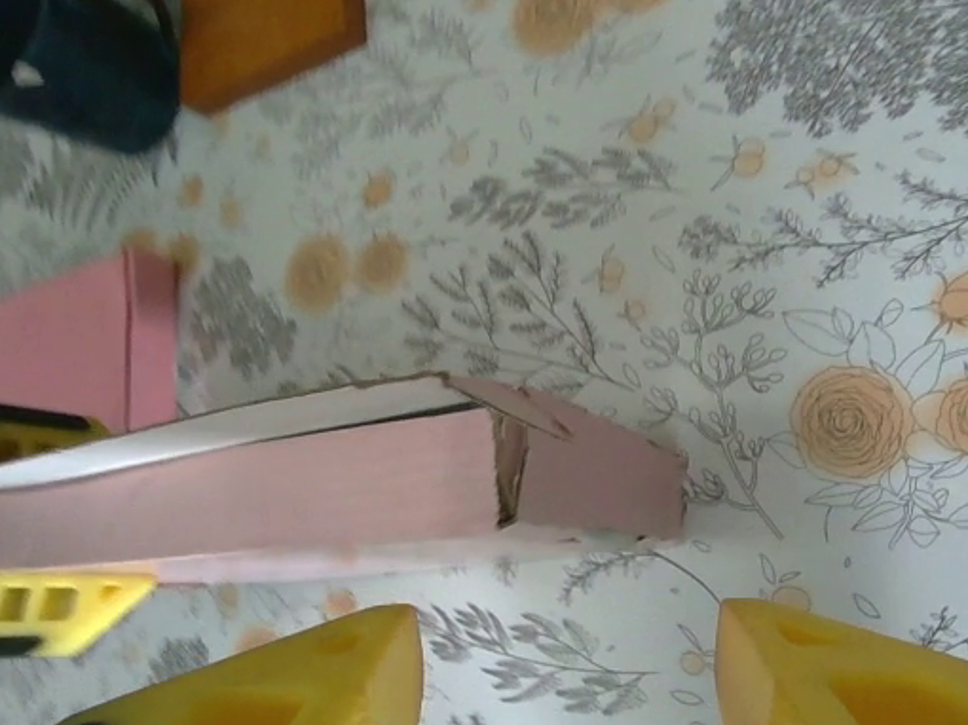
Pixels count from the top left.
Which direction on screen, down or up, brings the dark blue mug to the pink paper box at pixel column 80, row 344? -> down
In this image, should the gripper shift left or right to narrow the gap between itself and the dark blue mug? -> left
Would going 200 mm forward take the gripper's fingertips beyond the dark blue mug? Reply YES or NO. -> NO.
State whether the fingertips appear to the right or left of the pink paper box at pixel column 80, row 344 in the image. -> right
